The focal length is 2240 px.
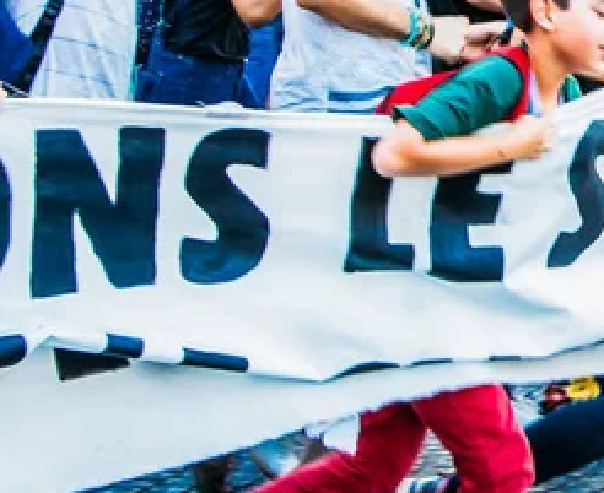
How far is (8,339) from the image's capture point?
3.86 meters

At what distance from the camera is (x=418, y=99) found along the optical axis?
3933 millimetres

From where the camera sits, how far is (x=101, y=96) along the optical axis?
4.79 m

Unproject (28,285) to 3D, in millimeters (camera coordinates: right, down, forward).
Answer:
(-471, 68, 3896)

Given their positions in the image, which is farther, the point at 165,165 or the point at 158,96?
the point at 158,96

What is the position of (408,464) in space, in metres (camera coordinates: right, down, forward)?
(0.20, 0.41, 4.22)

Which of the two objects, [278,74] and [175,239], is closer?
[175,239]

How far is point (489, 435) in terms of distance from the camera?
3977 millimetres

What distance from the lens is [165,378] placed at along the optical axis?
4.04 meters

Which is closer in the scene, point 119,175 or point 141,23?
point 119,175

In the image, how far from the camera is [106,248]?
3975 millimetres

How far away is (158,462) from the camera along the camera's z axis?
4051mm

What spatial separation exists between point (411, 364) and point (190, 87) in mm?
1367

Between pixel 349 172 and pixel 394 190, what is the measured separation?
93 millimetres

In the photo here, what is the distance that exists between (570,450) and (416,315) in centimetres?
61

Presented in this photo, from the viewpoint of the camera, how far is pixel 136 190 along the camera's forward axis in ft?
13.1

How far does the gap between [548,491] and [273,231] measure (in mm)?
1632

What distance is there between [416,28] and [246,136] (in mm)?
895

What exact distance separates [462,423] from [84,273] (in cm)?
72

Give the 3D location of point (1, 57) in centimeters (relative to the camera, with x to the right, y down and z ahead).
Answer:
(-62, -39, 469)

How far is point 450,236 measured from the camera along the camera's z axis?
421cm
